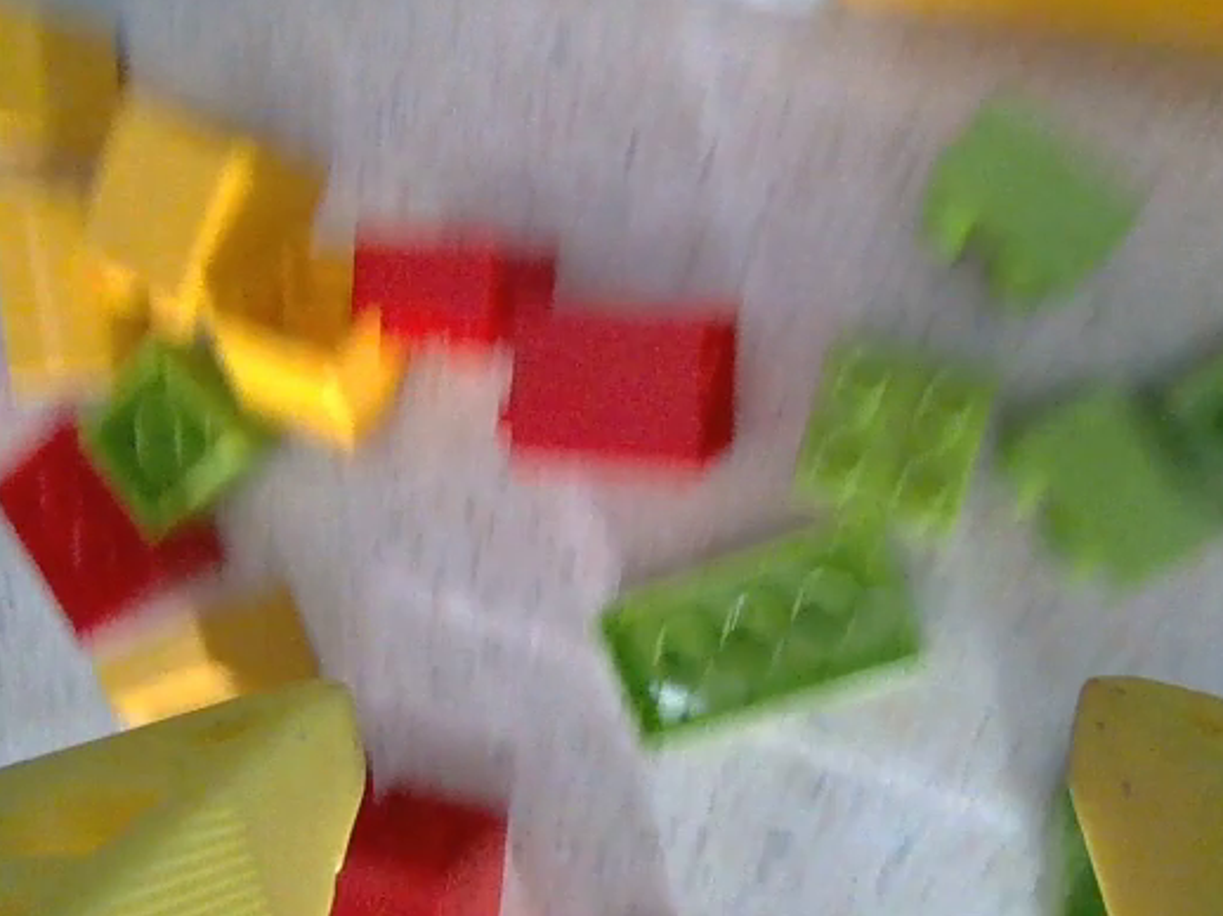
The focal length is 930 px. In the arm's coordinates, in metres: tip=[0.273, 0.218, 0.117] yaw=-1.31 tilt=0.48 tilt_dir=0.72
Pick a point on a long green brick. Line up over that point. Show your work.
Long green brick: at (761, 624)
Spot straight below the gripper: (820, 539)
Error right in the image ≈ -0.012 m
Error up in the image ≈ -0.019 m
Image right, in the arm's axes = (cos(yaw), sin(yaw)) = (cos(-1.31), sin(-1.31)) = (0.258, -0.966)
Image up, in the arm's axes = (-sin(yaw), cos(yaw)) = (0.966, 0.258)
Move = error right × image right + error up × image up = -0.012 × (0.258, -0.966) + (-0.019) × (0.966, 0.258) = (-0.021, 0.007) m
New position = tip + move = (0.273, 0.218) + (-0.021, 0.007) = (0.252, 0.225) m
Length of the move = √((-0.021)² + 0.007²) = 0.022 m
Lined up already (within 0.02 m)? 0.022 ≥ 0.02, so no
